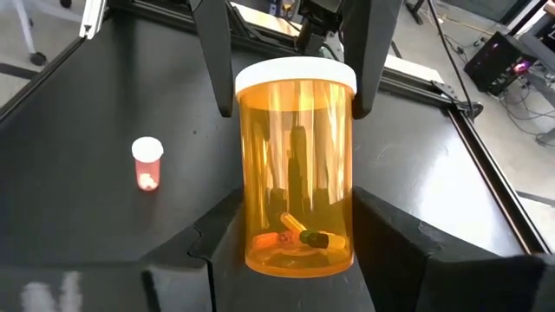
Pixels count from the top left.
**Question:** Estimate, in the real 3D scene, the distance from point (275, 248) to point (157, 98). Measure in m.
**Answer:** Approximately 0.368 metres.

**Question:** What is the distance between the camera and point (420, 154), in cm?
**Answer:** Approximately 50.2 centimetres.

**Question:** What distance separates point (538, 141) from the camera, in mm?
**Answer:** Approximately 2566 millimetres.

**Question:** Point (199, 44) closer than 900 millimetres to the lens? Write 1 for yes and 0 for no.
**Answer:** 1

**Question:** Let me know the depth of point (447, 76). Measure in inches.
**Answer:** Approximately 113.0 inches.

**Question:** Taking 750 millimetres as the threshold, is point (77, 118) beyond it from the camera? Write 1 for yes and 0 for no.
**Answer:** 0

